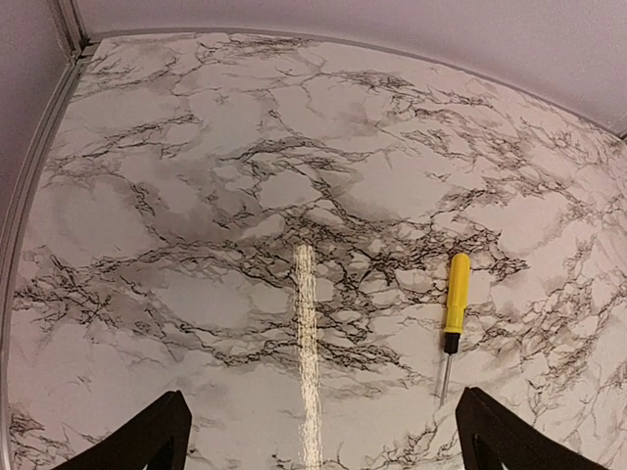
depth check: the point at (69, 332) beyond the point at (357, 202)?
=> Nope.
Report the depth value at the point at (576, 145). Roughly is fine.
=> 47 centimetres.
What's the camera depth reading for the point at (358, 447)? Roughly is fine.
=> 24 centimetres.
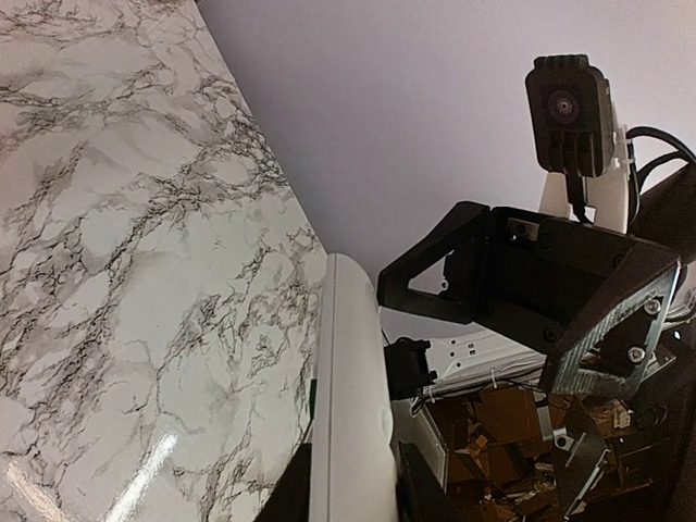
depth check: the point at (83, 286) beyond the point at (455, 82)?
=> Nope.
Report the depth value at the point at (518, 227). Roughly is fine.
=> 18 centimetres.
What's the camera depth reading for the point at (308, 395)? Roughly is fine.
=> 49 centimetres.
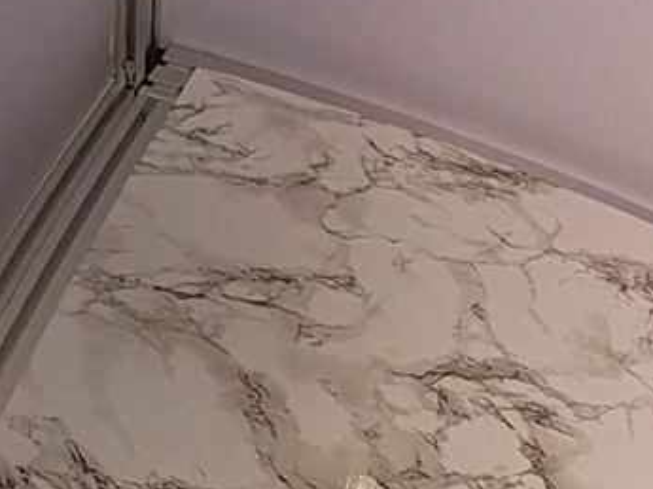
depth check: the point at (519, 383) beyond the point at (574, 71)?
=> Nope.
Report the depth value at the point at (52, 54). Roughly is fine.
=> 39 centimetres.
What's the camera depth reading for the point at (135, 165)? Roughly is fine.
=> 43 centimetres.
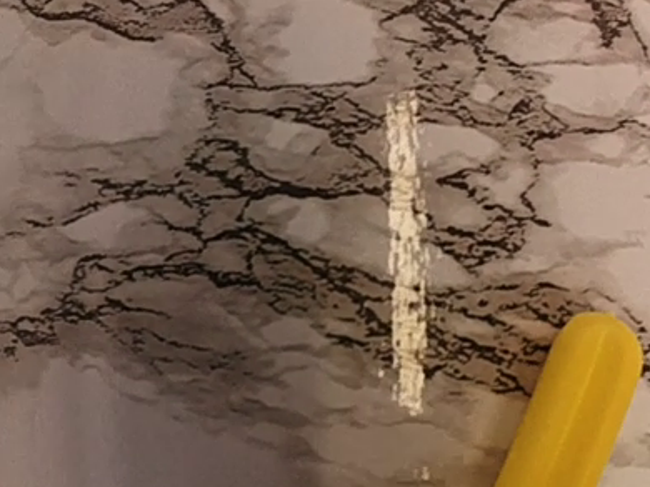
Report the depth value at the point at (424, 486). Roughly is fine.
=> 10 centimetres.
What's the camera depth reading for the point at (65, 100)? Roughly is fine.
=> 11 centimetres.
